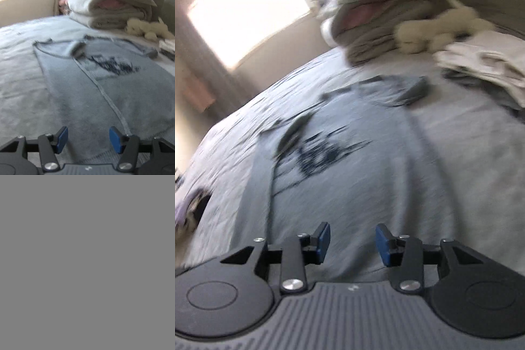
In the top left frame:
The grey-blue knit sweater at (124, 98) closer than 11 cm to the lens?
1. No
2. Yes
1
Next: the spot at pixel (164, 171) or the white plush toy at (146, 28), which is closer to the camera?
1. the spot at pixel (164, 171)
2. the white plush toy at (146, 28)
1
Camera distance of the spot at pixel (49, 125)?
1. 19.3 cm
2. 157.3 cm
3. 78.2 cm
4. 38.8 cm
1
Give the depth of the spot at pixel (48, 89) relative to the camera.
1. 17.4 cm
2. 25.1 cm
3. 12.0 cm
2
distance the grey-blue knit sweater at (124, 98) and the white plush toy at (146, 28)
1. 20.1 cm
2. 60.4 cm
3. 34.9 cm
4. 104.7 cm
2
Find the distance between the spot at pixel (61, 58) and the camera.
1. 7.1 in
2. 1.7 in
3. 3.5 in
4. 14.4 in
4
